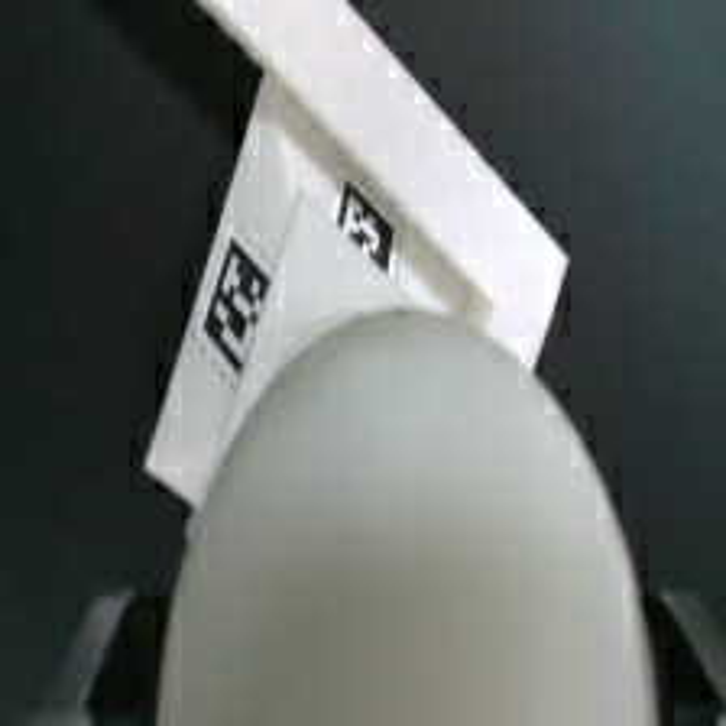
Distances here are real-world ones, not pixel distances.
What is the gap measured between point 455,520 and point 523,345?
112mm

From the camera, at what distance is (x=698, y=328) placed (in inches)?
8.78

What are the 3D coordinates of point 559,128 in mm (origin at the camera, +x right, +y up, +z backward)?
(75, 50, -200)

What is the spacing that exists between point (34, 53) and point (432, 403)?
15.8cm

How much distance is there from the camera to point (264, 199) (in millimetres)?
167

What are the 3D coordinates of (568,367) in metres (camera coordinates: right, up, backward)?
(0.084, -0.002, -0.214)

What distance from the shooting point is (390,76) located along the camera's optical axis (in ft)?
0.508

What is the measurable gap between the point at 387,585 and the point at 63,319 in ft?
0.504

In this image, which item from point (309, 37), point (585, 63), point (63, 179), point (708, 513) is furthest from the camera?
point (708, 513)

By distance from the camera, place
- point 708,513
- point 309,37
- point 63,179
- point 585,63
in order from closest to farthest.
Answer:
point 309,37
point 63,179
point 585,63
point 708,513

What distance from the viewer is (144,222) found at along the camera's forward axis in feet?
0.579

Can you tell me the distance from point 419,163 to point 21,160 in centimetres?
13.0

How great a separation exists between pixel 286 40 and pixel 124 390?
0.091m

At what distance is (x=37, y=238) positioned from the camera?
0.171 metres

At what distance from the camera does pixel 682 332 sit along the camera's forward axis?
22.2 cm

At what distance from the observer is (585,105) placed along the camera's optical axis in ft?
0.661

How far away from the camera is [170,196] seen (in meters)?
0.177

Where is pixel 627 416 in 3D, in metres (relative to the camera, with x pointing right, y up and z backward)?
(0.112, -0.014, -0.222)

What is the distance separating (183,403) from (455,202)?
9.7 cm

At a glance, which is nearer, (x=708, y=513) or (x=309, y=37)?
(x=309, y=37)

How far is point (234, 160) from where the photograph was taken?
0.588 feet

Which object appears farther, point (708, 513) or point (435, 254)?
point (708, 513)

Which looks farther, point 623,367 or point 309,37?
point 623,367
